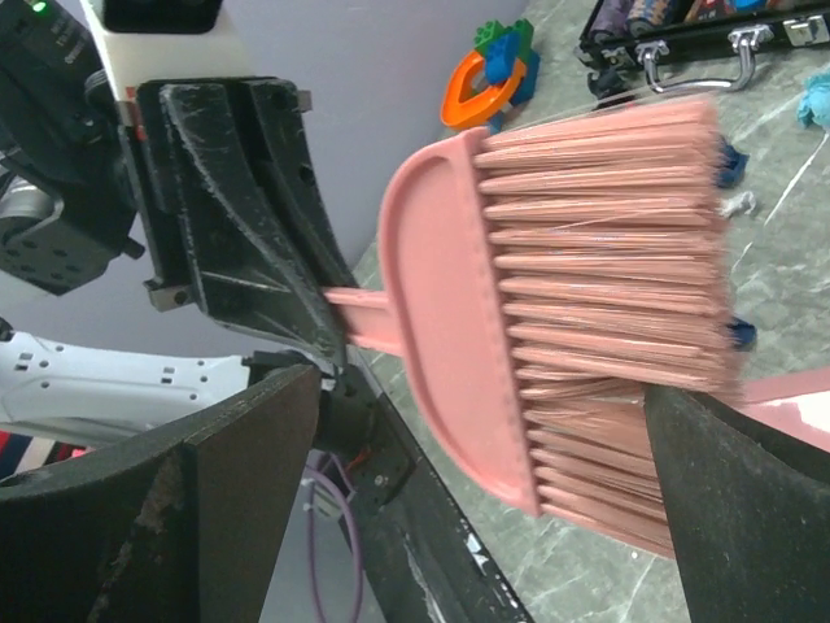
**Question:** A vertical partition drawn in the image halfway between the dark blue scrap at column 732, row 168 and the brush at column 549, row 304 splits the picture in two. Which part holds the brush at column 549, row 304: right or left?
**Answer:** left

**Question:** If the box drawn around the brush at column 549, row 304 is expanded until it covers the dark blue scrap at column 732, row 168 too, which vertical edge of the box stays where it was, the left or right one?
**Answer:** left

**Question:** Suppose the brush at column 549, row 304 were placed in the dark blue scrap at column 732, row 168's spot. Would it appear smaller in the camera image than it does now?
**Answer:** yes

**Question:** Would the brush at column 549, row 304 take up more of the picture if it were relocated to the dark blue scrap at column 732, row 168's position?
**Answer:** no

